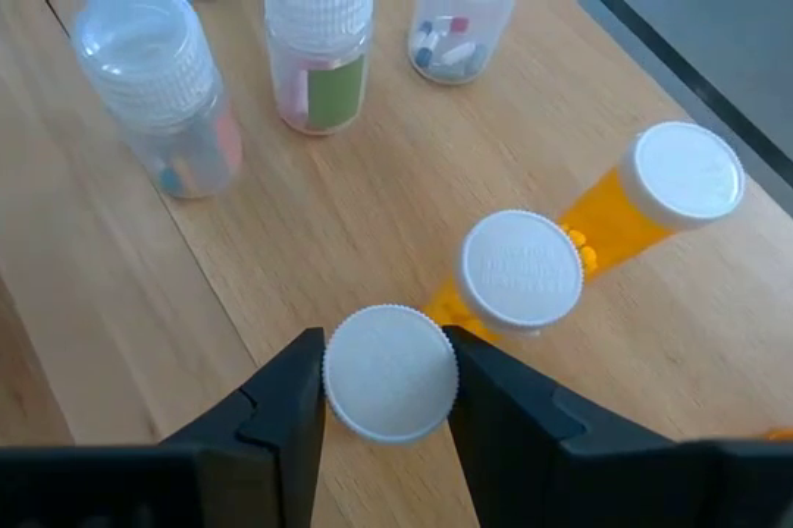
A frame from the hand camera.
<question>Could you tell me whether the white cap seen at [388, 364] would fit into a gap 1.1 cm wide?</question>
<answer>Nope</answer>
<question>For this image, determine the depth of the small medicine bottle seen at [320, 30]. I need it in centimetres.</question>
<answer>13.7 cm</answer>
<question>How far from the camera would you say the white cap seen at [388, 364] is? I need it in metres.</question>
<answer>0.089 m</answer>
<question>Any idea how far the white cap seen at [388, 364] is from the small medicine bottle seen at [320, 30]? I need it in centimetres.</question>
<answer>10.0 cm</answer>
